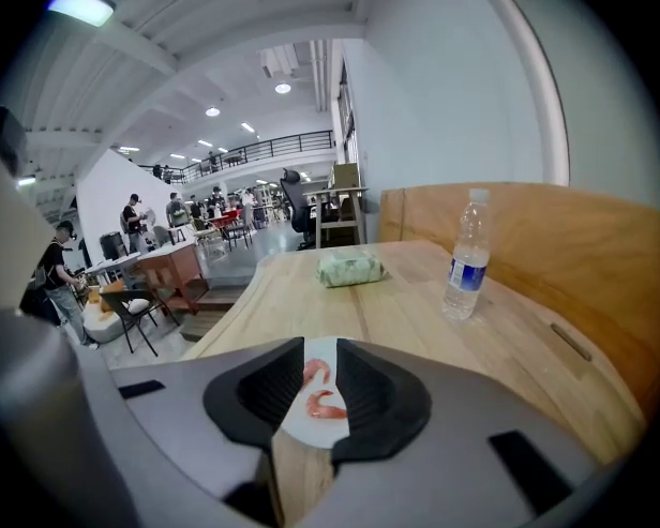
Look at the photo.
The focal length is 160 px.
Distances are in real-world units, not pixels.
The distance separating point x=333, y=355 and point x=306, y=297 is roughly 184mm.
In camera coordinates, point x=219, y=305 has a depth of 1464mm.
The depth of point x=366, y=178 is 2007mm.
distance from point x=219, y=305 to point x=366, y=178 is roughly 2370mm
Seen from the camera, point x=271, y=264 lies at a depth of 632mm.
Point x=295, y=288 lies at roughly 437mm from the camera.
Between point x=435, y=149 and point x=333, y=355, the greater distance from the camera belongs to point x=435, y=149.
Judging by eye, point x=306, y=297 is 392mm from the camera.
